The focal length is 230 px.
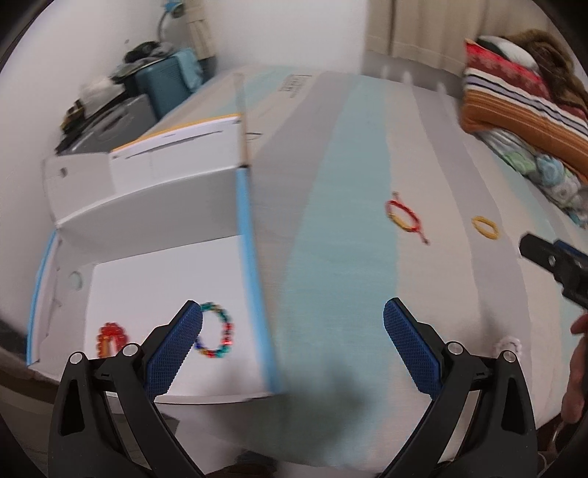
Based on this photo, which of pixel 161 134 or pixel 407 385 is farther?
pixel 161 134

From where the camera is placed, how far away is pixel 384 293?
271 mm

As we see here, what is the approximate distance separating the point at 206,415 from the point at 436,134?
0.886 m

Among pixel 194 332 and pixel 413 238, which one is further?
pixel 413 238

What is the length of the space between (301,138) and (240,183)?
0.367 meters

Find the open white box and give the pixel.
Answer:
(154,294)

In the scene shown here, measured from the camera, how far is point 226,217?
0.302m

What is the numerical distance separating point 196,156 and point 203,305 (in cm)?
32.4

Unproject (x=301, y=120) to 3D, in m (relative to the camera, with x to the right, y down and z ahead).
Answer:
(0.026, -0.360, 0.599)

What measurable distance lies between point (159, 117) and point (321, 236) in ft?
3.237

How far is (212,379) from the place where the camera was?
0.711 feet

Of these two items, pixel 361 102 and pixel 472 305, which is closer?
pixel 472 305

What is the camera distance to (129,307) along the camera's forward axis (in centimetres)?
26.6

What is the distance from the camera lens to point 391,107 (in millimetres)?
666

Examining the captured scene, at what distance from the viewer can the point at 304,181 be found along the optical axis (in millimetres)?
412

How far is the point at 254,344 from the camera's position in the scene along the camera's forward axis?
243 millimetres

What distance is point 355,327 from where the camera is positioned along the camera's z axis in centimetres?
24.9

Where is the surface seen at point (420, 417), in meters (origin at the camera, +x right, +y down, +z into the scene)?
(0.148, 0.202, 0.170)
